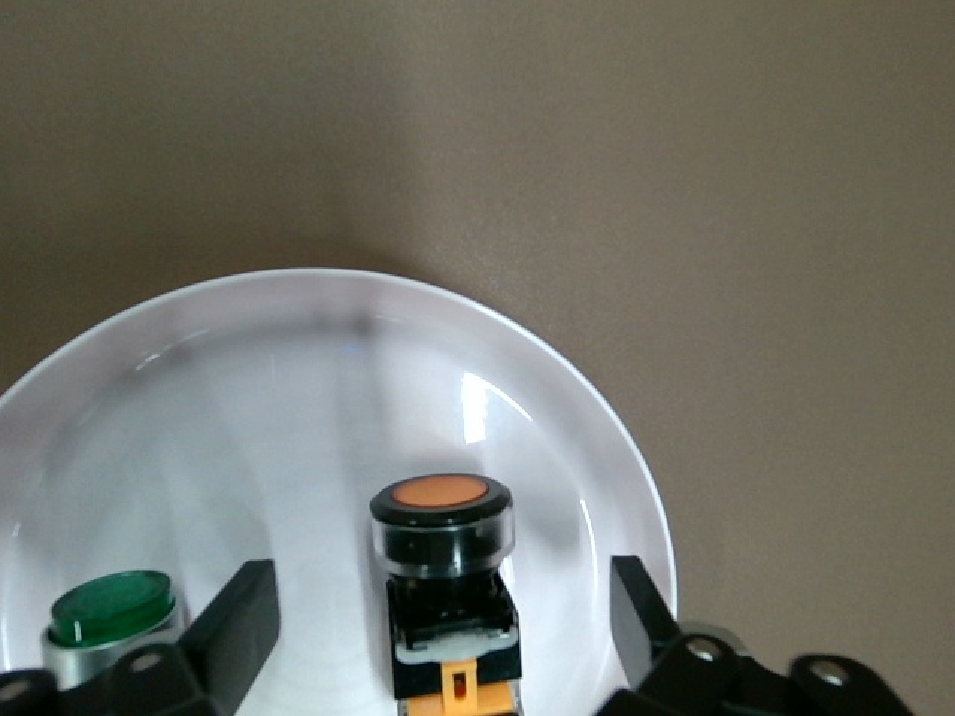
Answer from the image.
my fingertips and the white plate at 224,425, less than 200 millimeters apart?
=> Yes.
